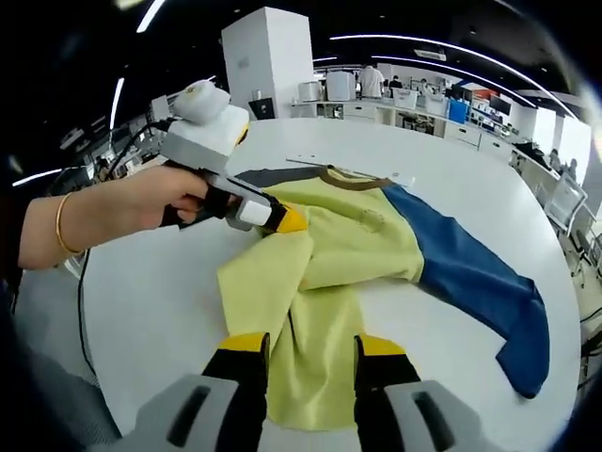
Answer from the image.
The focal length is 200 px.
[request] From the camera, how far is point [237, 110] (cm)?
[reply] The camera sees point [237, 110] at a depth of 14 cm.
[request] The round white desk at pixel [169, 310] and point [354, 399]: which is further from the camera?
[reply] In this photo, of the round white desk at pixel [169, 310] and point [354, 399], the more distant one is the round white desk at pixel [169, 310].
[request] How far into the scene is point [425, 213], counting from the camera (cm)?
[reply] The photo places point [425, 213] at a depth of 26 cm.
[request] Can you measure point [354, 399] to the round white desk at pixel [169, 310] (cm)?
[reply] The Euclidean distance from point [354, 399] to the round white desk at pixel [169, 310] measures 21 cm.
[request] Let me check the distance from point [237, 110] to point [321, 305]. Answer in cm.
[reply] Straight-line distance, point [237, 110] to point [321, 305]: 19 cm.
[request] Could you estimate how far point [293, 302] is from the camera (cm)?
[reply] Looking through the camera, point [293, 302] is about 17 cm away.
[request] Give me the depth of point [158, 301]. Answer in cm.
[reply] The z-distance from the camera to point [158, 301] is 19 cm.
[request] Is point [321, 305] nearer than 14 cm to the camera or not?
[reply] Nope
